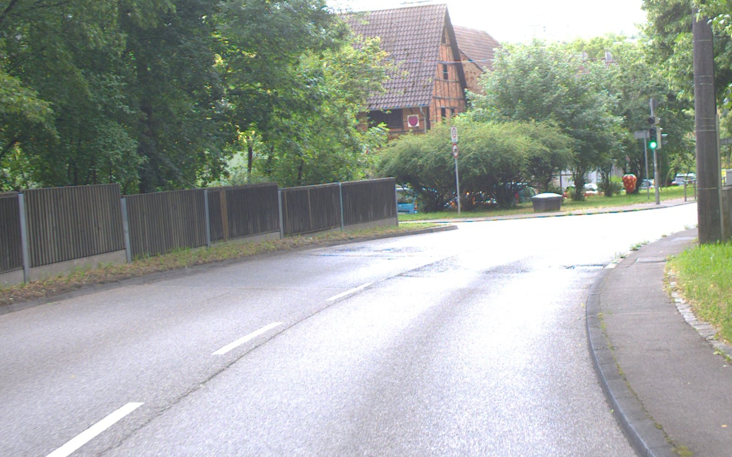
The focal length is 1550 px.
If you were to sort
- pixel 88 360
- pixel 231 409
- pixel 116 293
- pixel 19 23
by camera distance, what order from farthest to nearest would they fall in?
1. pixel 19 23
2. pixel 116 293
3. pixel 88 360
4. pixel 231 409

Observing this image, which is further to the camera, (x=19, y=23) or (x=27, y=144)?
(x=27, y=144)

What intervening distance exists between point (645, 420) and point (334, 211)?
24352 millimetres

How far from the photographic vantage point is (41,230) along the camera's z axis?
65.5 ft

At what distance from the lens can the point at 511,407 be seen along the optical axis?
427 inches

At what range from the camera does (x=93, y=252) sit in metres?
21.7

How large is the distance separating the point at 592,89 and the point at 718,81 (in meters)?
44.5

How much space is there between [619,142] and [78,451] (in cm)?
6191

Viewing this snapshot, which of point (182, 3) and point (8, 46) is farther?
point (182, 3)

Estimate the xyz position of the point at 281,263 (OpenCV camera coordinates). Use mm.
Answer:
(-1495, 610, 27383)

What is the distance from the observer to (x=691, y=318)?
15910 mm

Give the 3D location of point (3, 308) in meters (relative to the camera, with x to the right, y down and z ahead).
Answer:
(-4.09, 0.90, 17.47)

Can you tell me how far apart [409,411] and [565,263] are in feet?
55.3

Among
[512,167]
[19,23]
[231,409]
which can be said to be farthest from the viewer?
[512,167]

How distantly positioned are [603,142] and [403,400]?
192 ft

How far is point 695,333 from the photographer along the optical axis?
14.5m

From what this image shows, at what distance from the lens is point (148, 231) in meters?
24.0

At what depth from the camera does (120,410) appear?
34.1 ft

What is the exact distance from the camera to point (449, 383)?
12.0m

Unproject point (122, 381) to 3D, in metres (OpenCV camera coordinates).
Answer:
(-1.88, 1.18, 12.00)

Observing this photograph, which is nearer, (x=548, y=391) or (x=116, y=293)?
(x=548, y=391)

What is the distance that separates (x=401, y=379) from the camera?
1211 cm

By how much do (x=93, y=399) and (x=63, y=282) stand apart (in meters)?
9.29
